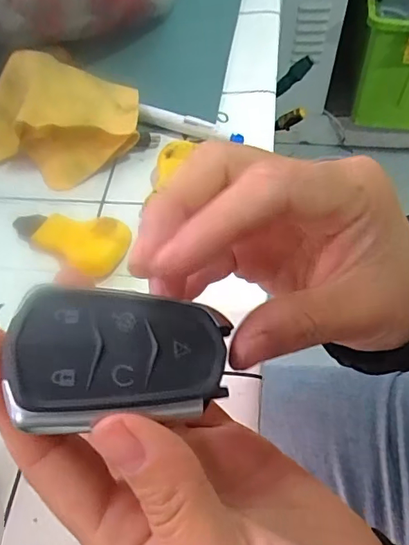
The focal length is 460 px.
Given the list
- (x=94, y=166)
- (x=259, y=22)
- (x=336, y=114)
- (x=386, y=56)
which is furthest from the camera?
(x=336, y=114)

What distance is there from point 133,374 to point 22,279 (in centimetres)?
16.9

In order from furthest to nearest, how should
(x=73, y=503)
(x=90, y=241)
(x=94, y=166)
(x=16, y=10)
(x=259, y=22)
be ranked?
(x=259, y=22)
(x=16, y=10)
(x=94, y=166)
(x=90, y=241)
(x=73, y=503)

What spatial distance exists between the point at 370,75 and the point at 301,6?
0.760 feet

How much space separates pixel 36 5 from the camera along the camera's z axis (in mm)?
348

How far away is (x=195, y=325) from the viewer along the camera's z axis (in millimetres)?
131

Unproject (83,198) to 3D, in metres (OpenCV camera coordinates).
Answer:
(-0.078, -0.046, 0.301)

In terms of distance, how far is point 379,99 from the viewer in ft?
4.173

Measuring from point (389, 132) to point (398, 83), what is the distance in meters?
0.184

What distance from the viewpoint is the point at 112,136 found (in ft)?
0.990

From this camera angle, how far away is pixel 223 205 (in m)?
0.131

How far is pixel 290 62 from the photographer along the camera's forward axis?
125.1 centimetres

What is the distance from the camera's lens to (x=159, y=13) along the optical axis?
1.376 feet

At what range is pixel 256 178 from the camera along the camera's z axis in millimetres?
134

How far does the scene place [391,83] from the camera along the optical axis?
124.0cm

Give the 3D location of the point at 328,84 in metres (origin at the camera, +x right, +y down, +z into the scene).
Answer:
(0.331, -0.501, 1.351)

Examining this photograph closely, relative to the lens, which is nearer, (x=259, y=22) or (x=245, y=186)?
(x=245, y=186)

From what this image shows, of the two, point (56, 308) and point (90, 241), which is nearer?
point (56, 308)

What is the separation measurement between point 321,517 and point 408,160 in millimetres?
1477

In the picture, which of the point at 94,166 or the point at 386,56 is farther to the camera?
the point at 386,56

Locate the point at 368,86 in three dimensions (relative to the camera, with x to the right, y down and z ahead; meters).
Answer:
(0.403, -0.455, 1.245)
